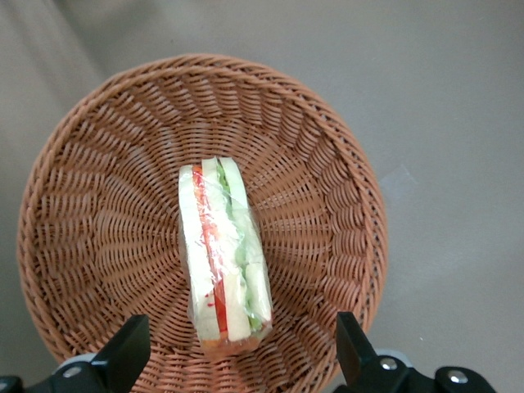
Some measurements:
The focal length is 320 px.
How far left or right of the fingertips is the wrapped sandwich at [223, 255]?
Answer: left: 1.3cm
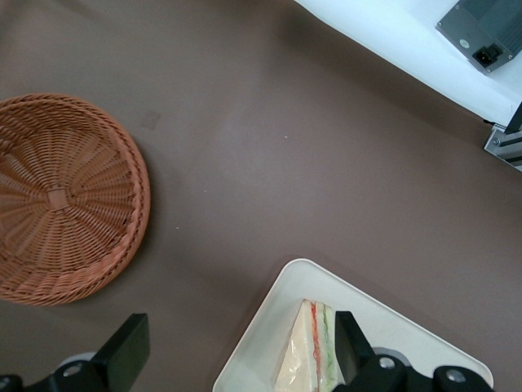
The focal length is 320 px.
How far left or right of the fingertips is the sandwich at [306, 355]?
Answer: right: 7.4cm
